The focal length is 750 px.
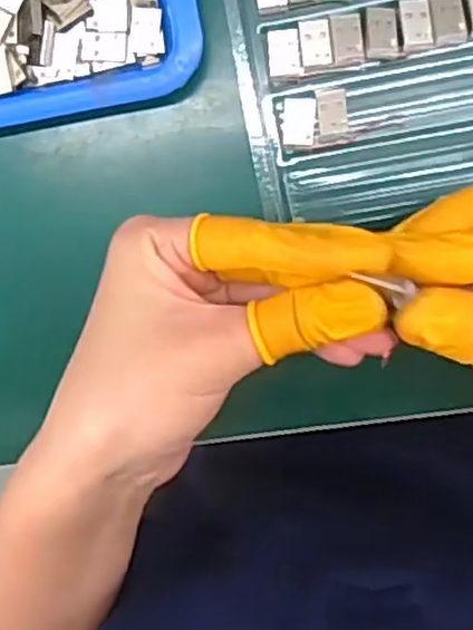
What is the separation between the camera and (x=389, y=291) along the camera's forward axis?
0.728 ft

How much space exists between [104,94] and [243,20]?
6.5 centimetres

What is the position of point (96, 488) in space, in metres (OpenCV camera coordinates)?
(-0.046, 0.055, 0.252)

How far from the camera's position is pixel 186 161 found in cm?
31.2

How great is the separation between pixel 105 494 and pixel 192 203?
0.123 metres

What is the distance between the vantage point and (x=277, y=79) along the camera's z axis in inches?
11.59

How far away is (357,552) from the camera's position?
0.272m

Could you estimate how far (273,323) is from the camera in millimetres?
233

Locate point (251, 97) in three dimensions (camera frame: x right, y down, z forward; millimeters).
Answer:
(6, -89, 301)

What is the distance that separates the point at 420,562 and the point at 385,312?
0.095 meters

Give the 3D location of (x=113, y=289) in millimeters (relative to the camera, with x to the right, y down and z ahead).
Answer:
(-41, -9, 250)

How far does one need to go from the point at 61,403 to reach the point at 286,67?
6.08 inches

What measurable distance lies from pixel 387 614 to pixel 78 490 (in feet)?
0.329

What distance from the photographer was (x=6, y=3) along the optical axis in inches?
11.03

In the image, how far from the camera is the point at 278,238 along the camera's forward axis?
9.05 inches

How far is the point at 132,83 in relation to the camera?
0.278 meters

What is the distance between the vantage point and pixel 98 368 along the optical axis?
0.805 feet
